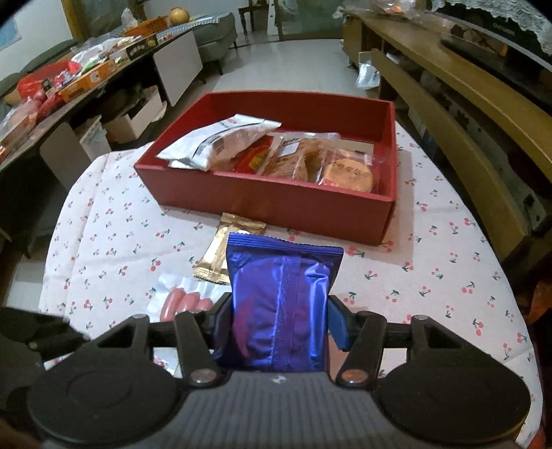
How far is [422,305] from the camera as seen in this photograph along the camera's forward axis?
0.21 m

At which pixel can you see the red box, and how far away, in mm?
(276, 207), 247 mm

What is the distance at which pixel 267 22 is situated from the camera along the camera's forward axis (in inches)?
91.36

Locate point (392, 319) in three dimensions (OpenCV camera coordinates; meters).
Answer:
(0.100, 0.069, 0.205)

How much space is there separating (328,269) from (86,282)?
30.3 cm

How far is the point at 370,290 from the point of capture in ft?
0.73

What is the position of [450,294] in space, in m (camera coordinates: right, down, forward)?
(0.169, 0.052, 0.207)

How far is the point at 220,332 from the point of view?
0.10 meters

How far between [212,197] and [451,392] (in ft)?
0.86

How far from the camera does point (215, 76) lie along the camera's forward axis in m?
1.43

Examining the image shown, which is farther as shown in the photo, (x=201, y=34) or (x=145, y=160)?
(x=201, y=34)

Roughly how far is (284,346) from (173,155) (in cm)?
20.9

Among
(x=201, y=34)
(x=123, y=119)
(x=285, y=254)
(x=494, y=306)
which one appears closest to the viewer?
(x=285, y=254)

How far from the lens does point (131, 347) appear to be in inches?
2.38

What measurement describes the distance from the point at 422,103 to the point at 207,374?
517 millimetres

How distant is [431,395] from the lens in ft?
0.14

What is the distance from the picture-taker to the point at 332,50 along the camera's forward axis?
156.1cm

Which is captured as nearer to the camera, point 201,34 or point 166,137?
point 166,137

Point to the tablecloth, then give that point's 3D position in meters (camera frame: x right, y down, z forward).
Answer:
[113, 242], at (-0.218, 0.001, 0.292)
